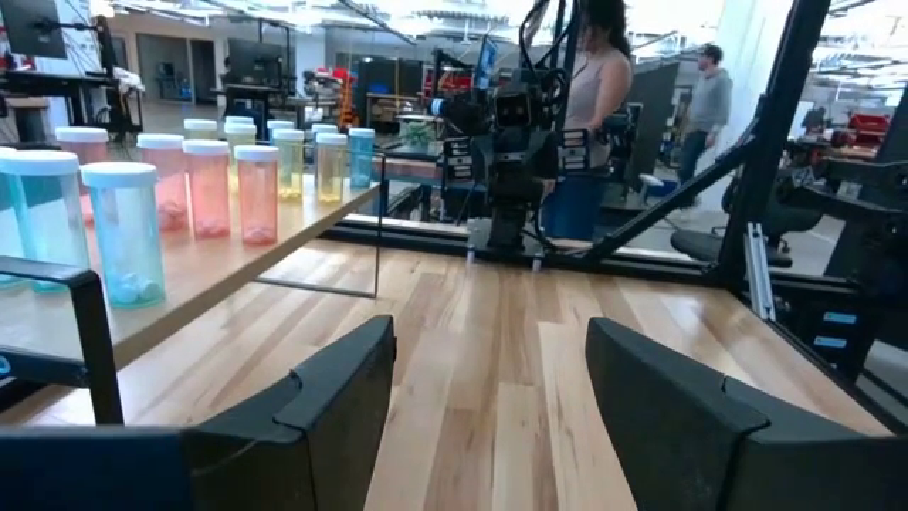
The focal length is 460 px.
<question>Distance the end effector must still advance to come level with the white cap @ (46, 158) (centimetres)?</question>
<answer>Roughly 10.7 centimetres.</answer>
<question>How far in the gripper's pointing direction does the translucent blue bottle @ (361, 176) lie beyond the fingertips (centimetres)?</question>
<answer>Roughly 40.2 centimetres.</answer>
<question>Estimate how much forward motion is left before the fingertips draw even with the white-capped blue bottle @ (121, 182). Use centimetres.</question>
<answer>Roughly 8.8 centimetres.</answer>
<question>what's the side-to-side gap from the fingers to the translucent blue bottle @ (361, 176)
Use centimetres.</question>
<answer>Left: 11.6 centimetres.</answer>
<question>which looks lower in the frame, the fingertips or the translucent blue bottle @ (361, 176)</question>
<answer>The fingertips.</answer>
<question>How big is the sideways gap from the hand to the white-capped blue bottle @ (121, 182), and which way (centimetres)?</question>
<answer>Left: 14.7 centimetres.</answer>
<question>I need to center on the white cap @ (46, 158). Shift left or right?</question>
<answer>Left.</answer>
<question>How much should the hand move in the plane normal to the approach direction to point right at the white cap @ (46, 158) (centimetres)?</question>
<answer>Left: 19.3 centimetres, up: 2.9 centimetres.</answer>
